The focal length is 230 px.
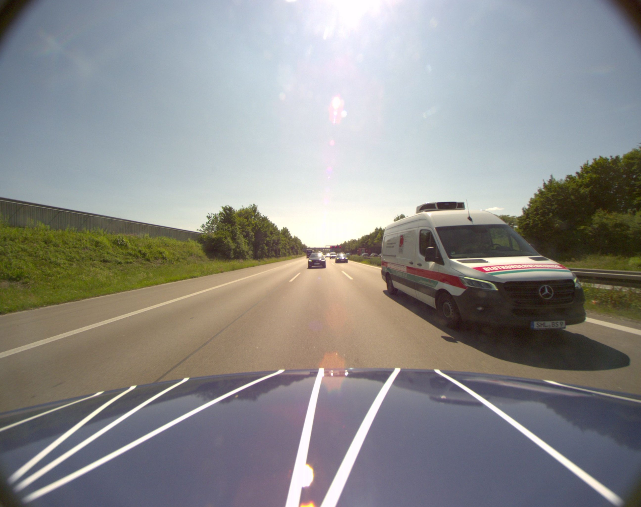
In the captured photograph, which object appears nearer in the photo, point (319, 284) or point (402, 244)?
point (402, 244)

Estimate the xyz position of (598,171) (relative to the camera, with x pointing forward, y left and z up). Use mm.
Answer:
(29704, -36510, 11058)

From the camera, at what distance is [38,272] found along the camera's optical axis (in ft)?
38.8

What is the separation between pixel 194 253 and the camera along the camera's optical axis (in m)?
28.9

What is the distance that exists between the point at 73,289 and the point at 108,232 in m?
10.7

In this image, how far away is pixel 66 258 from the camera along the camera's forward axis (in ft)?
45.6

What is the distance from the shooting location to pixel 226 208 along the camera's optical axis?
1647 inches

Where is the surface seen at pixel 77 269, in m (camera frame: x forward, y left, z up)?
(13.74, 14.89, -0.84)

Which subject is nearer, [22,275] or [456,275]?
[456,275]

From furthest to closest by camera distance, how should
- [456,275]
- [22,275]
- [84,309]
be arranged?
[22,275], [84,309], [456,275]

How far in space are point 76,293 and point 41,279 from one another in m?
3.30

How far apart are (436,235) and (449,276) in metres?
2.09

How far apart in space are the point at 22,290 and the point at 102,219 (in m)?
11.2

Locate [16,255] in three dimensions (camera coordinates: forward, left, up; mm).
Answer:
(12040, 16321, 29)

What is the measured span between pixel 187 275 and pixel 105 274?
4638mm

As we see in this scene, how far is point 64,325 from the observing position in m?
6.02

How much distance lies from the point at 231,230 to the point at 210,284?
1012 inches

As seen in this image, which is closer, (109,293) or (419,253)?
(419,253)

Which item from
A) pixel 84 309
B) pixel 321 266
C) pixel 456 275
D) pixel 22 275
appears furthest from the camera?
pixel 321 266

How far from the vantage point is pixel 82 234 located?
17.4 m

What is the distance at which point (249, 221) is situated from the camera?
4858 cm

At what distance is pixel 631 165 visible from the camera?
27058 millimetres

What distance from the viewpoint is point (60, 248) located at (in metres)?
14.7
